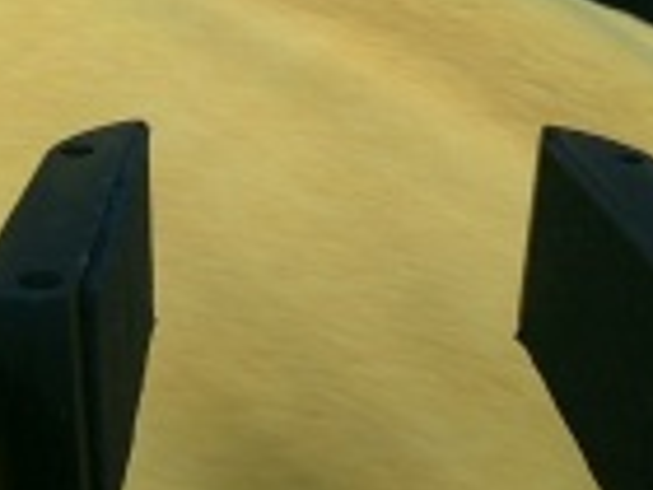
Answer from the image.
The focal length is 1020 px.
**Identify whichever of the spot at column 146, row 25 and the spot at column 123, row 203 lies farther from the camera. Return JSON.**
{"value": "spot at column 146, row 25"}

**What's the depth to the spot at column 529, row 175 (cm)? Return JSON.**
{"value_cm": 17.3}

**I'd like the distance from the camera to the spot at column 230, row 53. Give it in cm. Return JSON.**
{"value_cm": 17.7}

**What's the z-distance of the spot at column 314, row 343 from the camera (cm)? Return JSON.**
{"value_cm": 15.2}

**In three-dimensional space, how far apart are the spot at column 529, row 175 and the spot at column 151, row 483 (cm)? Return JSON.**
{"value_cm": 8.0}

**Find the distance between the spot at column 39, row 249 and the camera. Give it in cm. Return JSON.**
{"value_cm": 7.9}

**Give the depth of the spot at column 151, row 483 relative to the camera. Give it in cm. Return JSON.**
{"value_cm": 13.8}

